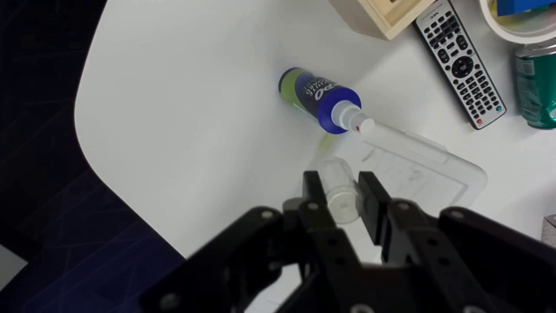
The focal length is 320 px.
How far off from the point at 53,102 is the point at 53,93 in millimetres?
34

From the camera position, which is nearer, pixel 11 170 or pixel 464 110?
pixel 464 110

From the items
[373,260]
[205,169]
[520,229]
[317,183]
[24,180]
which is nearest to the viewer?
[317,183]

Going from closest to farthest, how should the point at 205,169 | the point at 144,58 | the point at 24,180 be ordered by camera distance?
the point at 144,58 → the point at 205,169 → the point at 24,180

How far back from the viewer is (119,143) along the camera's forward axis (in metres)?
0.487

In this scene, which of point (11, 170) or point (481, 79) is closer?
point (481, 79)

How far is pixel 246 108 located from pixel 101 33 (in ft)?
0.694

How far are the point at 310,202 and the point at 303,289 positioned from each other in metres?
0.046

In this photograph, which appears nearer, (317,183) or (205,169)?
(317,183)

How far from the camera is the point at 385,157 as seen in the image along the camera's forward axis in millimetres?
382

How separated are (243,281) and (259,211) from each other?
2.6 cm

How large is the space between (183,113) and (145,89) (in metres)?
0.061

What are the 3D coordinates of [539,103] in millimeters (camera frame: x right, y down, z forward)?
(359, -76, 443)

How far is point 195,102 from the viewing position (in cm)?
46.8

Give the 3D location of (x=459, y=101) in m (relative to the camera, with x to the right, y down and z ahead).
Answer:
(0.263, -0.082, 0.469)

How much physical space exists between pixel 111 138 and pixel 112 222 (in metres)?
1.085

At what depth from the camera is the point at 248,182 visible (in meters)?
0.531

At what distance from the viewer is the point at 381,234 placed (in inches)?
5.32

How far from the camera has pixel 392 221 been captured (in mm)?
119

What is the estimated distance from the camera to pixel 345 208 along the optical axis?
0.157 m

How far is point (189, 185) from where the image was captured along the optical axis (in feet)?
1.730

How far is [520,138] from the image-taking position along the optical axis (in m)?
0.515

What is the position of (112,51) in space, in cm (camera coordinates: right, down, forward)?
(-22.7, -14.4, 43.0)
